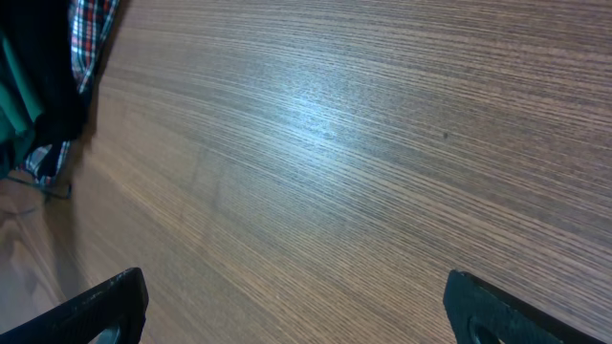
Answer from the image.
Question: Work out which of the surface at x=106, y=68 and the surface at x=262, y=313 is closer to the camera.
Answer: surface at x=262, y=313

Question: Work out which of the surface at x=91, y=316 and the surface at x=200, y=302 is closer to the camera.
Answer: surface at x=91, y=316

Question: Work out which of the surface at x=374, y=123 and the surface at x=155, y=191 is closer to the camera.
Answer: surface at x=374, y=123

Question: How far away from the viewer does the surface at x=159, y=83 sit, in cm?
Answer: 36.5

